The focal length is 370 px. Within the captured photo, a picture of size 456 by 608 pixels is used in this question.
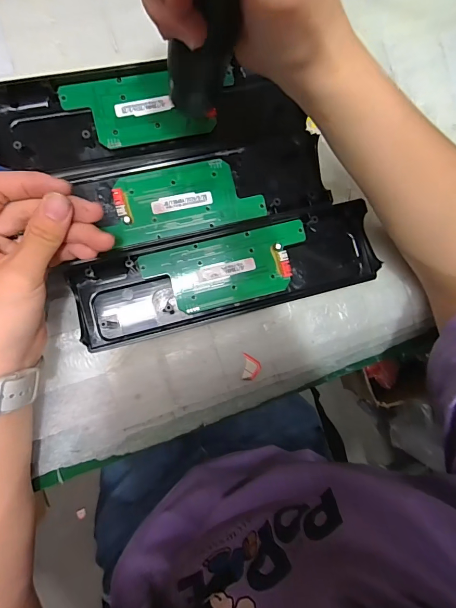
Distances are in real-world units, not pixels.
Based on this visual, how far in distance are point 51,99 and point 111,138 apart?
5.7 centimetres

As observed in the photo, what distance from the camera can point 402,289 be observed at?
1.093 ft

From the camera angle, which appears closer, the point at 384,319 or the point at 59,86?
the point at 59,86

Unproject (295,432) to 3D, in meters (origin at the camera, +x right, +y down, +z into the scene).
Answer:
(0.091, 0.174, 0.504)

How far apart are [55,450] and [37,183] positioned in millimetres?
207

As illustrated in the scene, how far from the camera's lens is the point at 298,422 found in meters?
0.510

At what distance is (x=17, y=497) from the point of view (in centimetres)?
25.8

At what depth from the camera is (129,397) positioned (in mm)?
305

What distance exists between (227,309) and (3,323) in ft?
0.529

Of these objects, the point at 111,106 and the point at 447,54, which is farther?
the point at 447,54

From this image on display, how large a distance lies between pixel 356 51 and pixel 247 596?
0.329 meters

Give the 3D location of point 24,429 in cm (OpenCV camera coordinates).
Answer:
(-13.7, 8.5, 25.1)

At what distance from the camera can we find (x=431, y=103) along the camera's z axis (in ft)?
1.102

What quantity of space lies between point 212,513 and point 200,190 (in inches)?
12.20

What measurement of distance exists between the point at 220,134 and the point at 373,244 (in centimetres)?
16.1

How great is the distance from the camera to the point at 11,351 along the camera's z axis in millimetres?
217

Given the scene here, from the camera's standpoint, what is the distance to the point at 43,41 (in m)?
0.302

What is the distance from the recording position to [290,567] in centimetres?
25.3

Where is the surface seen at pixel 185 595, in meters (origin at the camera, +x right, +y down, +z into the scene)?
(-0.031, 0.210, 0.268)

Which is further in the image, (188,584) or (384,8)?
(384,8)

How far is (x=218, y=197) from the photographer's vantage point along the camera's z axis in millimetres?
305
